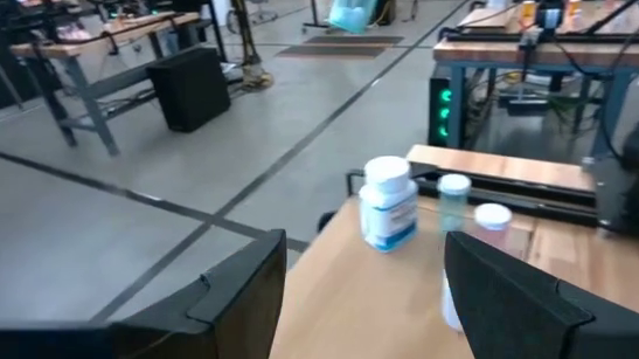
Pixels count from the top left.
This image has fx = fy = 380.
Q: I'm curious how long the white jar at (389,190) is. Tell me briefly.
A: Best guess, 3.6 inches.
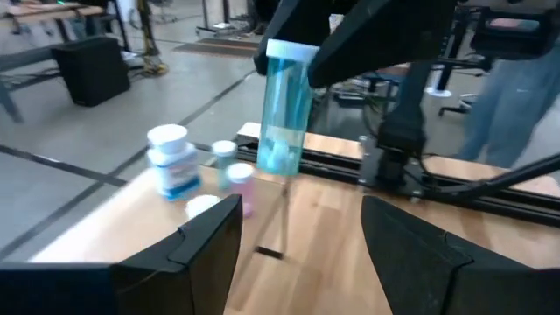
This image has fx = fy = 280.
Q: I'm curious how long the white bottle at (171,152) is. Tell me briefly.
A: Best guess, 3.5 inches.
